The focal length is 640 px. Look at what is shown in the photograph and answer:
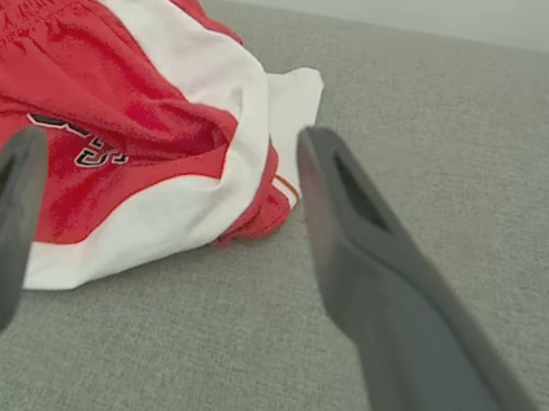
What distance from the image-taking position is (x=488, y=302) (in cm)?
27.5

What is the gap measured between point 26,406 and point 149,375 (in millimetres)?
45

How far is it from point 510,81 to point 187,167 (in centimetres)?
25.6

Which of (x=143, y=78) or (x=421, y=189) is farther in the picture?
(x=421, y=189)

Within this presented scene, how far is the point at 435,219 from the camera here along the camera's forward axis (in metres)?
0.305

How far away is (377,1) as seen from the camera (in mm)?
640

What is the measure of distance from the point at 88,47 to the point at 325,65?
0.607 feet

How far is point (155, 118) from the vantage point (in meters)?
0.258

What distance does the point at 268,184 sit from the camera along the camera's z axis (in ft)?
0.893

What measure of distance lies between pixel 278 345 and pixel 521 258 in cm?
11.3

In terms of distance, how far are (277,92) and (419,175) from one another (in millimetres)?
90

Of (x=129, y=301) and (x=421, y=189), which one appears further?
(x=421, y=189)

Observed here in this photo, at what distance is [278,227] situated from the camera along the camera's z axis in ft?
0.947

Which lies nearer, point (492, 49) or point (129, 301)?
point (129, 301)

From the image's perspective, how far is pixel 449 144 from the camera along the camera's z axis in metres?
0.350

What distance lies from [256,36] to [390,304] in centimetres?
38.0

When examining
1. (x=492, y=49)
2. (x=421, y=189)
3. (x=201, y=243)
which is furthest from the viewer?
(x=492, y=49)

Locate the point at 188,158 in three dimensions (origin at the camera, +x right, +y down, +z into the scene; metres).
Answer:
(-0.034, -0.019, 0.255)

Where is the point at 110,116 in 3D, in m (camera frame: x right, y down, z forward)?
(-0.066, -0.036, 0.251)

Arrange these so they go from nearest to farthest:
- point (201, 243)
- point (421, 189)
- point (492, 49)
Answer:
point (201, 243)
point (421, 189)
point (492, 49)

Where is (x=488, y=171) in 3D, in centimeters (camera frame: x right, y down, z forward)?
(10.3, -1.8, 33.6)

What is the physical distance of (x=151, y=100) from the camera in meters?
0.272

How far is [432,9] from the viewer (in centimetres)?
63.7
